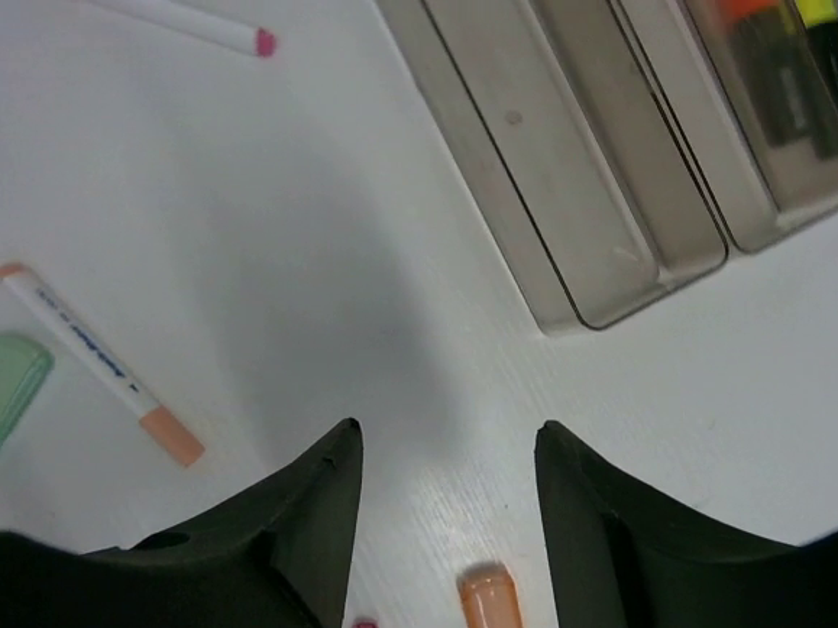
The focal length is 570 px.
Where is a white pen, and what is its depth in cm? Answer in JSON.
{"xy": [16, 275], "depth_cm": 25.8}
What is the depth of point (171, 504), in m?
0.267
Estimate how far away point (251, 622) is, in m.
0.068
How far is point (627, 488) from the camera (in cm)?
9.9
